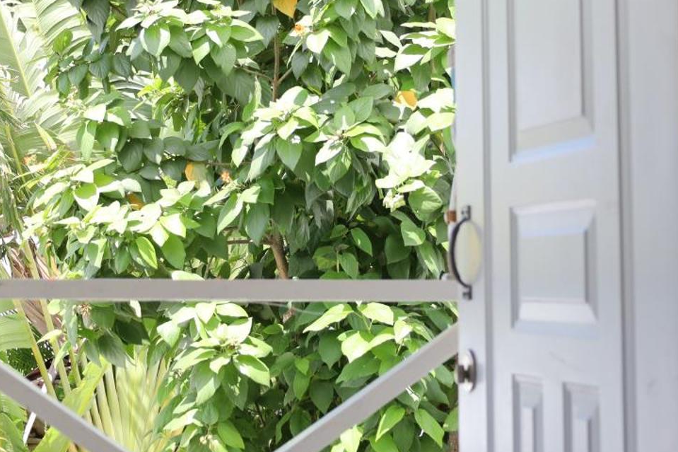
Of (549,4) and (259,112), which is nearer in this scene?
(549,4)

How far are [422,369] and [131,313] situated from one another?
6.15 ft

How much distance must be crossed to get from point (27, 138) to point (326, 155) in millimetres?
1714

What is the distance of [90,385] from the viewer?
4876 mm

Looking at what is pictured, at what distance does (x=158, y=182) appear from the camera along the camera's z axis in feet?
16.2

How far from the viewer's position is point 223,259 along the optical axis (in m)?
5.02

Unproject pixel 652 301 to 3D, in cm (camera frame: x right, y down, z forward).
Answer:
(38, 9, 156)

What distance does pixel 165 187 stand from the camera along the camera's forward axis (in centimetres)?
493

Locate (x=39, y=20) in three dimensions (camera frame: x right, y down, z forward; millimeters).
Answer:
(-1315, -898, 5478)

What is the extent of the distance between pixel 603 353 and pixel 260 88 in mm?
3589

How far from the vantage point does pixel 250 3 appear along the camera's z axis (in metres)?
5.05

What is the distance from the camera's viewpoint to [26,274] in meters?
5.57

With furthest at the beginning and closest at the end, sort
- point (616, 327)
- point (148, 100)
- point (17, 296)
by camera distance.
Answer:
point (148, 100)
point (17, 296)
point (616, 327)

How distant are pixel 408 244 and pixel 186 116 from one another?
3.44ft

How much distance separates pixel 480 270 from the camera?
215 centimetres

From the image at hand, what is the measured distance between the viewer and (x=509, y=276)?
2032 mm

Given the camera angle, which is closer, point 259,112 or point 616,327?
point 616,327

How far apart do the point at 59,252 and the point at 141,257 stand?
19.8 inches

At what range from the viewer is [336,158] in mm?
4489

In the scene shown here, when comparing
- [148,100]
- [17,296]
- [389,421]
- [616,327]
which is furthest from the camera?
[148,100]

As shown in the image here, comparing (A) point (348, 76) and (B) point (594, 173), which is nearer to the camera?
(B) point (594, 173)

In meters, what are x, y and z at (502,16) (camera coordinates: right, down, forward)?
(0.26, -0.34, 2.05)

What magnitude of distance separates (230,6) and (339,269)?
3.90 feet
